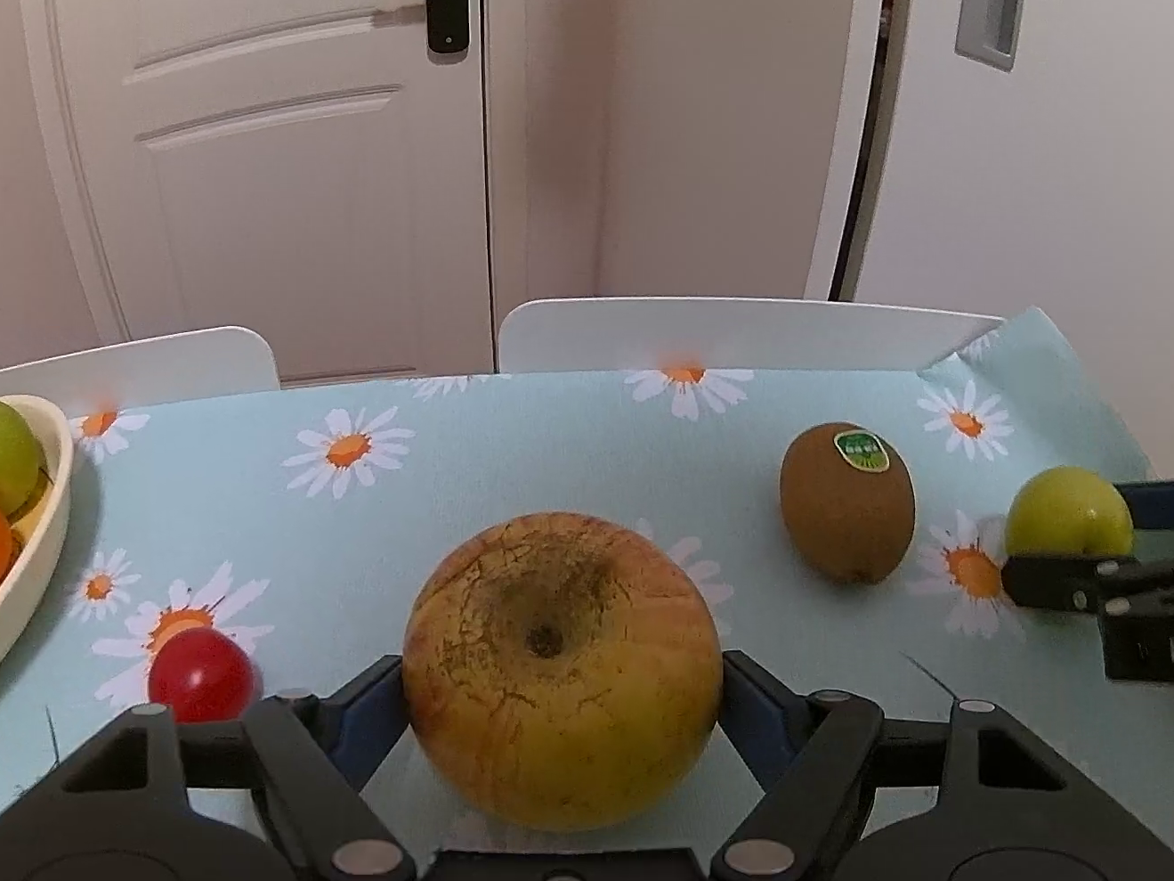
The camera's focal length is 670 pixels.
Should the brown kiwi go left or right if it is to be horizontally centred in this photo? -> Left
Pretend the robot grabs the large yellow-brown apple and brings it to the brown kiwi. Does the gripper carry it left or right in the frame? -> Right
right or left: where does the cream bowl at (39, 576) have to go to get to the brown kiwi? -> Right
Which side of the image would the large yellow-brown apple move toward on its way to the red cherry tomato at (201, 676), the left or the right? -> Left
